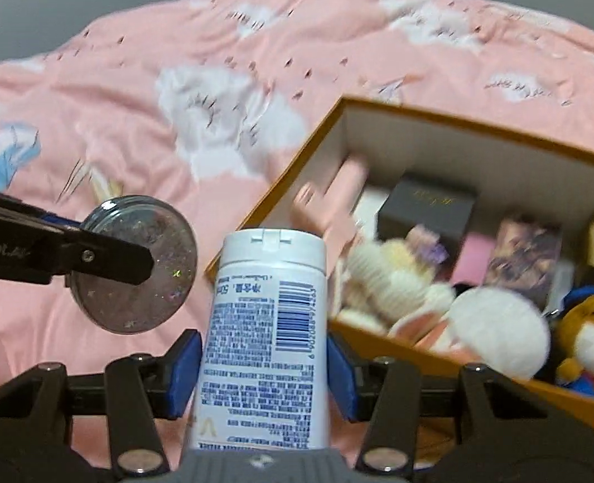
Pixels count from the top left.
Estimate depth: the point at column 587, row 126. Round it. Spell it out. Forty-eight centimetres.
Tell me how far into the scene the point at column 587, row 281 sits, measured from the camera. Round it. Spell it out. Twenty-eight centimetres.
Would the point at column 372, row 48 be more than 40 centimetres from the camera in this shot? Yes.
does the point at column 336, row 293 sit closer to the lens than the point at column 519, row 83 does Yes.
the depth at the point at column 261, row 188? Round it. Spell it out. Forty-five centimetres.
